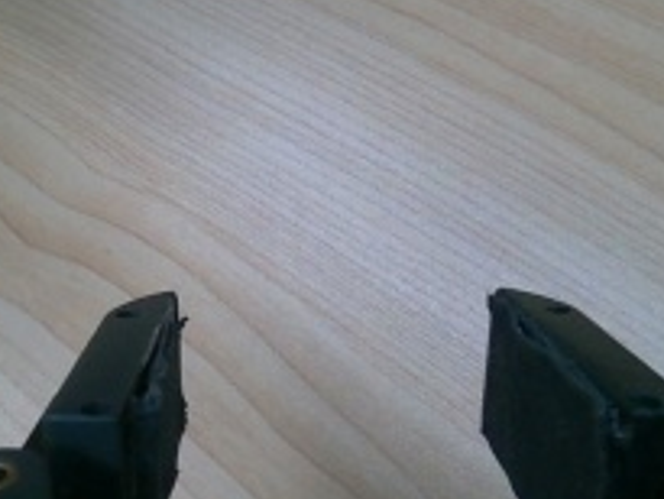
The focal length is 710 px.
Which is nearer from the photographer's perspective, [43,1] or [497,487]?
[497,487]

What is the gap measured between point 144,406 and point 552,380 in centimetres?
4.7

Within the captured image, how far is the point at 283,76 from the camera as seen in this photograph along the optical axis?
20.4 centimetres

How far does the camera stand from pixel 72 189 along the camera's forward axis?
192 mm

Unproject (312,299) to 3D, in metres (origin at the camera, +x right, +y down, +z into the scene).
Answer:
(-0.005, 0.012, 0.171)

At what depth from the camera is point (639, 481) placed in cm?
7.2

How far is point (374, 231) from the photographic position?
0.586 ft

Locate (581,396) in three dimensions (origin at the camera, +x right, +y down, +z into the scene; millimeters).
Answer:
(26, 16, 77)

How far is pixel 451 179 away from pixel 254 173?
0.05 metres

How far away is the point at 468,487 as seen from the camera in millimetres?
148

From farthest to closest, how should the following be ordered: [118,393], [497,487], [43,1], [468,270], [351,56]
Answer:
[43,1] → [351,56] → [468,270] → [497,487] → [118,393]

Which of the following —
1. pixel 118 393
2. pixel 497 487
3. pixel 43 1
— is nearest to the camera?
pixel 118 393

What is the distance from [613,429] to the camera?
0.07 metres

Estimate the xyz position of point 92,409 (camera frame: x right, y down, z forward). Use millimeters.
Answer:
(-25, 16, 69)

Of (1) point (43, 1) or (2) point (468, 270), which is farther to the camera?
(1) point (43, 1)

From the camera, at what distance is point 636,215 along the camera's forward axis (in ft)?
0.58

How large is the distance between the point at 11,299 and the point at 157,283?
3.9 cm

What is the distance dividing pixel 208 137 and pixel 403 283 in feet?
0.23

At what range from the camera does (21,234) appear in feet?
0.61

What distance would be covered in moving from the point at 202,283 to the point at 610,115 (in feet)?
0.37

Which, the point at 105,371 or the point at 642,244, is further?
the point at 642,244

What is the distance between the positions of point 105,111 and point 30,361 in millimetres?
77

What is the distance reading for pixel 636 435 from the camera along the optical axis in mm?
71
